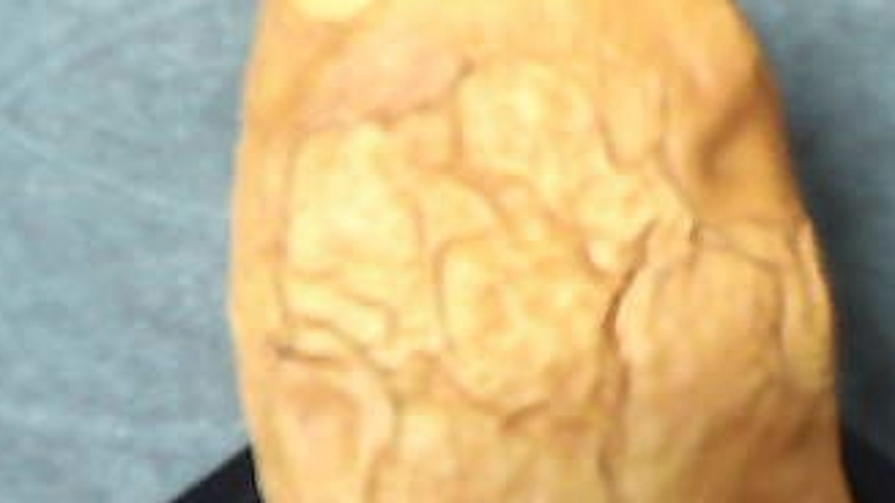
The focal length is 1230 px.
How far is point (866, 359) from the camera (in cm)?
14.2
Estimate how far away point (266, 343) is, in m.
0.101
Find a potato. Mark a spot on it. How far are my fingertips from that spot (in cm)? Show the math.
Where the fingertips would meet: pixel (559, 466), depth ≈ 12.3 cm
Potato: pixel (532, 313), depth ≈ 9.7 cm
Forward = object depth − fingertip depth = 9.7 − 12.3 = -2.6 cm
Right of the fingertips ≈ -0.2 cm
Down from the fingertips ≈ -1.8 cm
Distance = √(forward² + right² + down²) = √((-2.6)² + (-0.2)² + (-1.8)²) = 3.2 cm
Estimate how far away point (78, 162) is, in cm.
14.8
